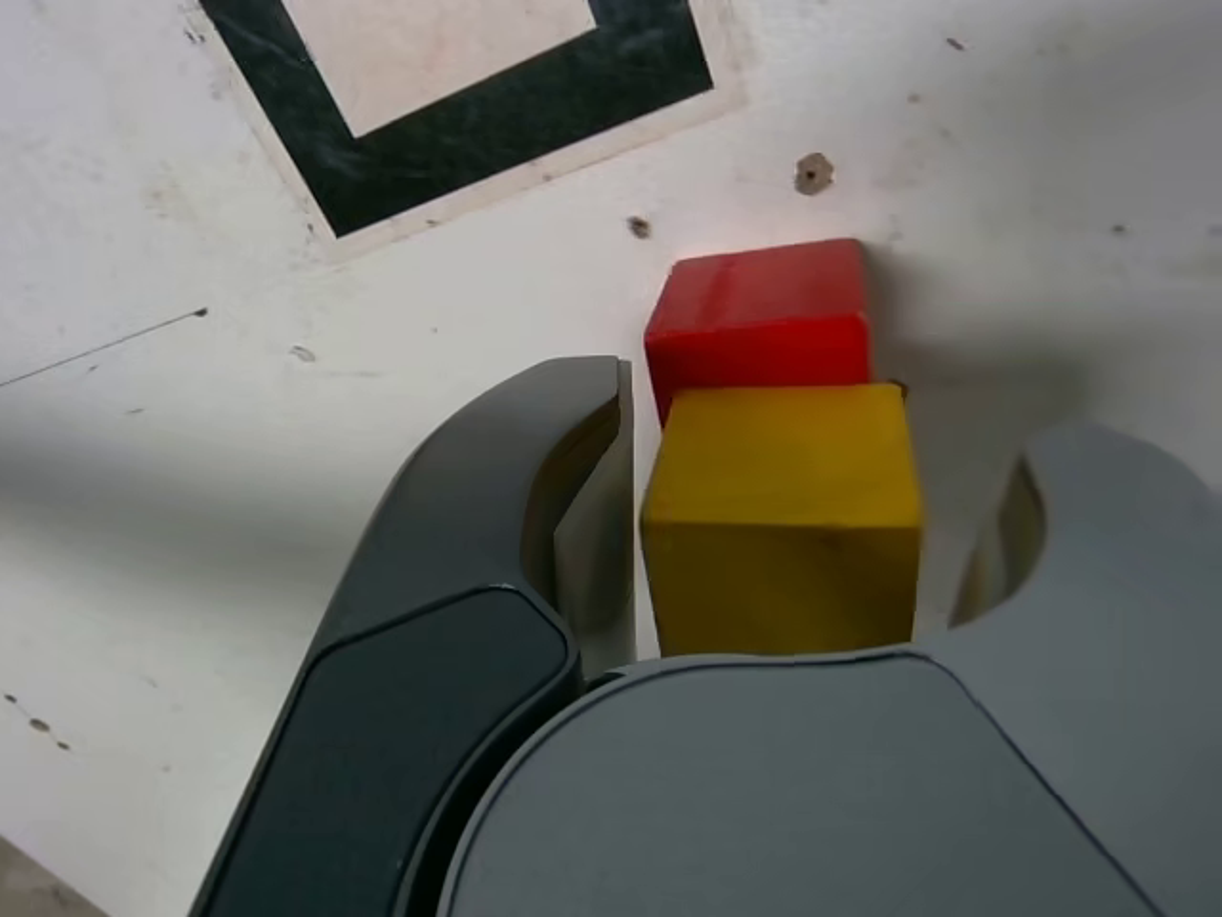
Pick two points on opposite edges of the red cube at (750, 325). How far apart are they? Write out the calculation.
True span ≈ 3.9 cm
Opposite edges: (646, 347), (865, 303)
Span in pixels = √((865 - 646)² + (347 - 303)²) = 223 px
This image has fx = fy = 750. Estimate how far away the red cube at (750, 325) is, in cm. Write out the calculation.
Distance = focal length · true span / span in pixels = 750 · 3.9 / 223 = 13.1 cm
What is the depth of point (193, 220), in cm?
19.0
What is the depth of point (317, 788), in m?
0.061
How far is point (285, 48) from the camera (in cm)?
16.0
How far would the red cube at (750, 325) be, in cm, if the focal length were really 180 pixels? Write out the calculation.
Distance = focal length · true span / span in pixels = 180 · 3.9 / 223 = 3.1 cm
